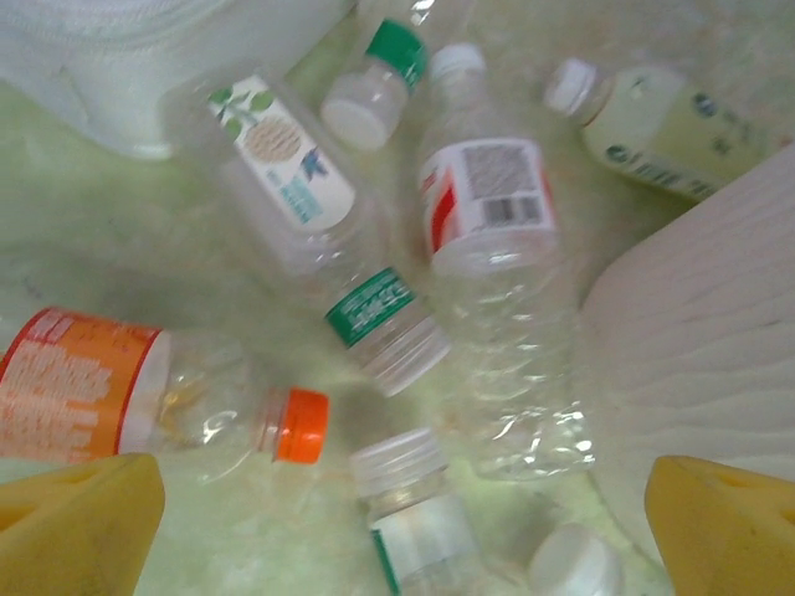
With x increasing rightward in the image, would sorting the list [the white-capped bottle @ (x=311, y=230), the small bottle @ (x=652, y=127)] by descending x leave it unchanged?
no

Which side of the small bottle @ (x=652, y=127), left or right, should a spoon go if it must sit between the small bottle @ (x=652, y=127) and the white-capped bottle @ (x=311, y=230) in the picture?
left

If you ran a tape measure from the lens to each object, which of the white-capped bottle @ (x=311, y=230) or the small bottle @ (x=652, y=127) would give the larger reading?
the small bottle

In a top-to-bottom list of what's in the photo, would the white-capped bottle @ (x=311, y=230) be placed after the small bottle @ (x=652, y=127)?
yes

